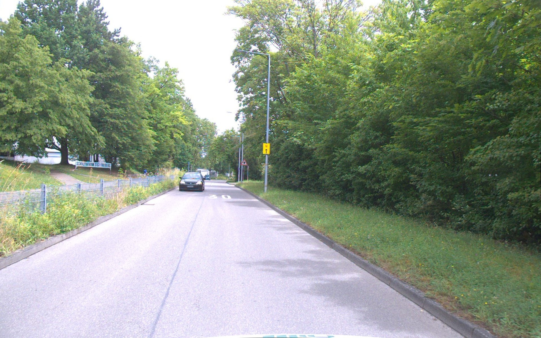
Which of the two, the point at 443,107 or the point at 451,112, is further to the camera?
the point at 443,107

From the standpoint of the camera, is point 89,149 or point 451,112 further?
point 89,149

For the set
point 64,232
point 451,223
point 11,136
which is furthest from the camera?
point 11,136

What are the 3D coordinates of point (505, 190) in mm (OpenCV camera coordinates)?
(3924, 394, 7752)

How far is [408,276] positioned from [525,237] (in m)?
3.78

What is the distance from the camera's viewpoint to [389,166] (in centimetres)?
1360

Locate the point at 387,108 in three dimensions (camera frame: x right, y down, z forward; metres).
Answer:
(3.14, -1.55, 12.71)

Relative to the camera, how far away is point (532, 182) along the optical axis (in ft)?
23.7

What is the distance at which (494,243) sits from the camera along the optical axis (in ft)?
25.5

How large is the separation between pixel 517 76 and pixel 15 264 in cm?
966

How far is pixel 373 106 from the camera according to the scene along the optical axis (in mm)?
14153

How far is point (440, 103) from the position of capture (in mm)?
11015

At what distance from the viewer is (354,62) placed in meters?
18.3

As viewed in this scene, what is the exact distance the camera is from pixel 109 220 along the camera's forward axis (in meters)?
13.6

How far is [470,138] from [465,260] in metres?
3.86

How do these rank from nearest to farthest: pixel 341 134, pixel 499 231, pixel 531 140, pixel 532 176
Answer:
pixel 531 140 < pixel 532 176 < pixel 499 231 < pixel 341 134

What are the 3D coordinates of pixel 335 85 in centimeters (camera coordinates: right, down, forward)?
(270, -343, 2033)

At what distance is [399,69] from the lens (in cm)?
1511

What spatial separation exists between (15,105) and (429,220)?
102 ft

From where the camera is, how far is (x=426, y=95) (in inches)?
506

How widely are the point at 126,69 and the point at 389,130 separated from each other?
132 ft

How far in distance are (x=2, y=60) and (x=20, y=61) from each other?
567 centimetres

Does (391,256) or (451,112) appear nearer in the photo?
(391,256)
